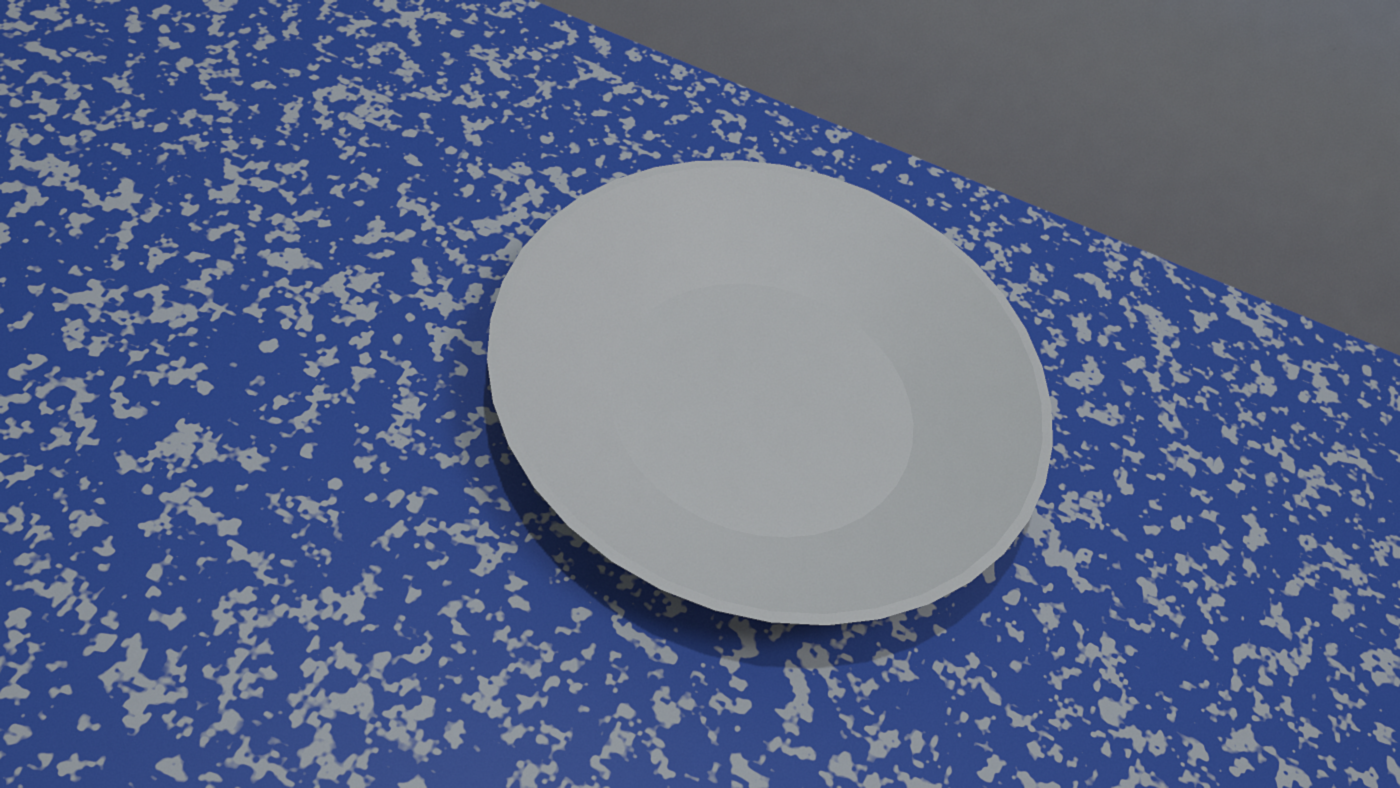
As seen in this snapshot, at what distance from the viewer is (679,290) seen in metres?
0.400

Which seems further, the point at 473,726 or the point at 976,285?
the point at 976,285

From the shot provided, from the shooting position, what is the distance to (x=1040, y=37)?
56.4cm

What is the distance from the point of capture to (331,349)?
1.212ft

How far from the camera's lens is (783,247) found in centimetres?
41.0

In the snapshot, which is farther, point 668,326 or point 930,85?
point 930,85

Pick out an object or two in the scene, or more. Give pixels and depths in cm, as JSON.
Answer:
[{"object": "plate", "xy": [770, 392], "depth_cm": 38.3}]

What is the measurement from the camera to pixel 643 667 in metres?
0.329

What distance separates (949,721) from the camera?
335mm

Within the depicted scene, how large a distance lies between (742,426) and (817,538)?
0.041 m

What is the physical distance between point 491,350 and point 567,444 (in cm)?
3.3

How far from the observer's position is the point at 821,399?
385 mm

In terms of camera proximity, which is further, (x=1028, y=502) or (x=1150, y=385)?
(x=1150, y=385)

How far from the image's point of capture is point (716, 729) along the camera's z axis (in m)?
0.322

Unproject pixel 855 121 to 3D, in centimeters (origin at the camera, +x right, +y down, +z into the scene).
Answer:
(7.6, -13.3, 63.4)

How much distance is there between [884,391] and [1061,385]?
0.203 ft

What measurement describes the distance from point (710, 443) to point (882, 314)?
7.6 centimetres

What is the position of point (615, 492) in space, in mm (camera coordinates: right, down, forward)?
(-22, 26, 345)
